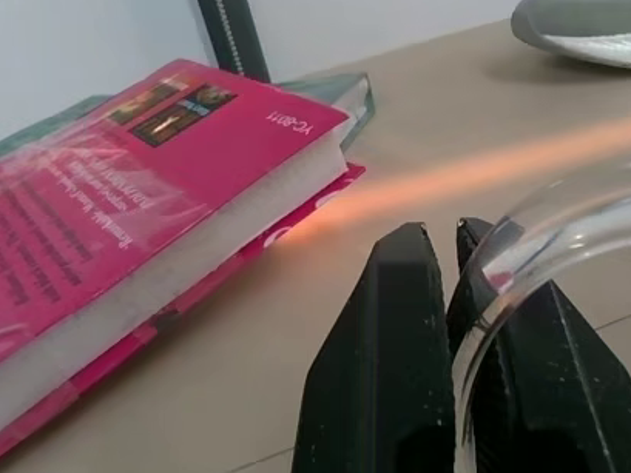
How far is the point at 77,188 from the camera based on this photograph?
26.4cm

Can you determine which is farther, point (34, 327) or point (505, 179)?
point (505, 179)

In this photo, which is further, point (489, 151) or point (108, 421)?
point (489, 151)

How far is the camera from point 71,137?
1.021 feet

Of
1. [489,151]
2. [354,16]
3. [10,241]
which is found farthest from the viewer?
[354,16]

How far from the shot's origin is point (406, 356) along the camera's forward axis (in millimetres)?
64

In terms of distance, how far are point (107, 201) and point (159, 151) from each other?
0.105ft

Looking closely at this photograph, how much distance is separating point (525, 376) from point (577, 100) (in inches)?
13.00

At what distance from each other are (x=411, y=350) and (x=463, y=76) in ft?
1.326

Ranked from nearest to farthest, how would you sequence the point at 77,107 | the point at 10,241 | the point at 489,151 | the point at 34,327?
the point at 34,327 → the point at 10,241 → the point at 489,151 → the point at 77,107

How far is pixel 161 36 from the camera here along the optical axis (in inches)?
28.17

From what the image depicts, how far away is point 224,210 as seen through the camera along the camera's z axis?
0.222 m

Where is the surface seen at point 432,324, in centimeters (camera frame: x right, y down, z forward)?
(1.3, 1.0, 6.7)

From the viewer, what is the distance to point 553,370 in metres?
0.063

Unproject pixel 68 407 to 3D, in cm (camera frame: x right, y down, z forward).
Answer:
(-8.7, 6.1, 23.4)

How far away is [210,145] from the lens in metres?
0.255

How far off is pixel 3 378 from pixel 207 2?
1.958ft

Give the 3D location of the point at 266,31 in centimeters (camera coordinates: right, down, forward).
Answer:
(-5.8, -24.4, 72.5)

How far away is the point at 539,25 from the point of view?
0.367 meters

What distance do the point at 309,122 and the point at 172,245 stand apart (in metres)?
0.073

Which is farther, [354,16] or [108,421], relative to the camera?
[354,16]

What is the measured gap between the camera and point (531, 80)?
39.4cm

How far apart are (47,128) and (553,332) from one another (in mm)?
447
